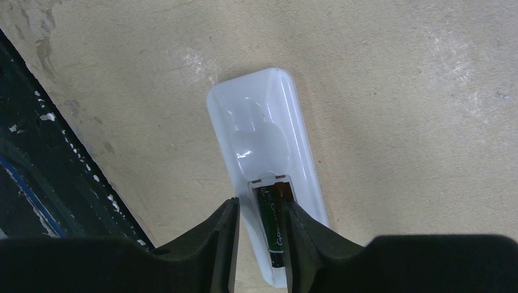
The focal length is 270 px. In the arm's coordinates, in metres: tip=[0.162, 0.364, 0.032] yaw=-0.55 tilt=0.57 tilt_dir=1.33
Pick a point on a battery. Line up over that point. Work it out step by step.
Battery: at (269, 196)
Going straight down, the gripper lands at: (260, 197)
Offset right in the picture ≈ 0.005 m
Offset up in the picture ≈ 0.002 m
Picture right, in the arm's axes = (cos(yaw), sin(yaw)) = (cos(-0.55), sin(-0.55)) = (0.853, -0.523)
Picture up, in the arm's axes = (-sin(yaw), cos(yaw)) = (0.523, 0.853)
Move = offset right * picture right + offset up * picture up = 0.005 * (0.853, -0.523) + 0.002 * (0.523, 0.853) = (0.005, -0.001) m
New position = tip + move = (0.162, 0.364) + (0.005, -0.001) = (0.167, 0.363) m
Length of the move = sqrt(0.005^2 + (-0.001)^2) = 0.005 m
Lined up before the move (within 0.02 m)? 0.005 < 0.02, so yes
